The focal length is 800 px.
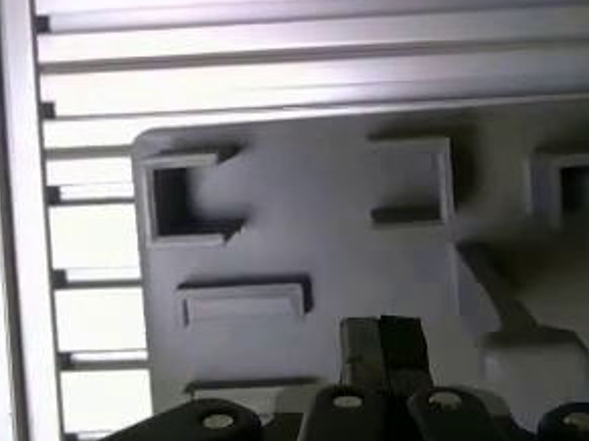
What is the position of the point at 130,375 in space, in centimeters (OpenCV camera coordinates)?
(-7.7, 7.1, 38.7)

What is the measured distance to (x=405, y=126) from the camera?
353 millimetres

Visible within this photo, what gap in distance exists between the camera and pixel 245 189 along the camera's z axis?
0.362m

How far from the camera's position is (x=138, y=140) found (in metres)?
0.365

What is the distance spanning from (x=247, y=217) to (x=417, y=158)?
0.080 meters

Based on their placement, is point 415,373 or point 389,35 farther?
point 389,35

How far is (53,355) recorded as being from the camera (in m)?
0.389

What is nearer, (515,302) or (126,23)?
(515,302)

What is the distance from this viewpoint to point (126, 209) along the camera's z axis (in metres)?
0.374

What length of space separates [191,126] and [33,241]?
94mm

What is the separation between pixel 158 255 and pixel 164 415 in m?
0.252

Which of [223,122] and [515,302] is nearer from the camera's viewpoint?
[515,302]

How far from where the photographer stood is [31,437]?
0.400 metres

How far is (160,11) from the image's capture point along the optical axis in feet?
1.178

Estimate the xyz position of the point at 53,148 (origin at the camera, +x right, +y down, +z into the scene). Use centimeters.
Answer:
(-11.2, -3.4, 37.5)

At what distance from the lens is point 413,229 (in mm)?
359

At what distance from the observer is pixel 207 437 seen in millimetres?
113

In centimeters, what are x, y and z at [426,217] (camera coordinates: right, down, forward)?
(5.6, -0.2, 34.3)

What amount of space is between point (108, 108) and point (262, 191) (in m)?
0.082

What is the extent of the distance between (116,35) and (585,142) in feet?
0.712

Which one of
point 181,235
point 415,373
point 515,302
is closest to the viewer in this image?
point 415,373

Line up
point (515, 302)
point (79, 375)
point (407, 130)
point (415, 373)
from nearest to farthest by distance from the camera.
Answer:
point (415, 373)
point (515, 302)
point (407, 130)
point (79, 375)

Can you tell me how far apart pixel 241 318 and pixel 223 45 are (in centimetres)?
12.3
